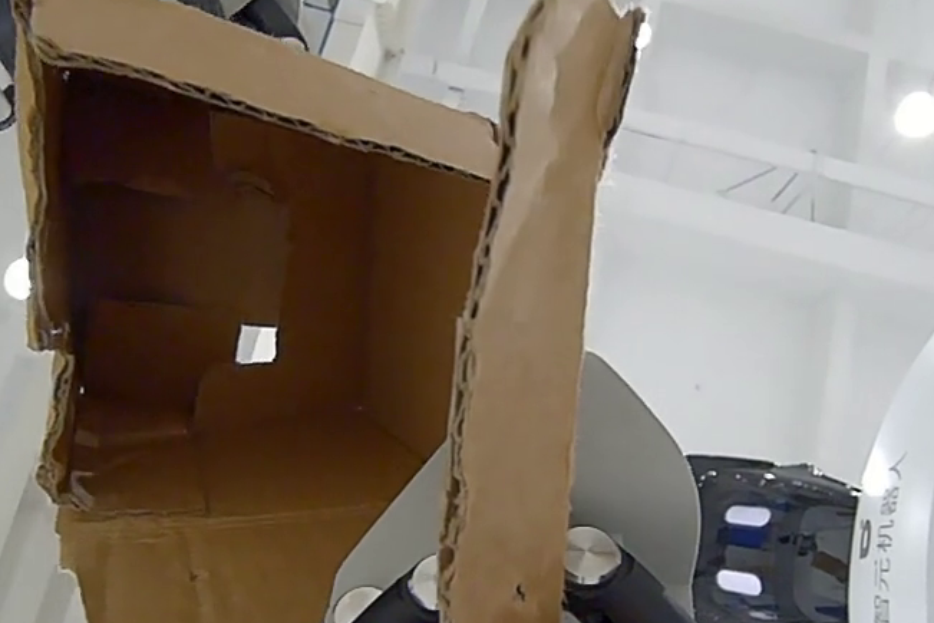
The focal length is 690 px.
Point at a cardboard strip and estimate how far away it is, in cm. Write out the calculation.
Pixel: (577, 48)
Edge pixels: (453, 397), (577, 411)
Span in pixels = √((577 − 453)² + (411 − 397)²) = 125 px
Real span ≈ 1.5 cm
Distance from the camera = focal length × real span / span in pixels = 690 × 1.5 / 125 = 8.3 cm
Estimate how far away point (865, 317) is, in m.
3.888
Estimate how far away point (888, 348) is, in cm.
387.7
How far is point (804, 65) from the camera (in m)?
4.036
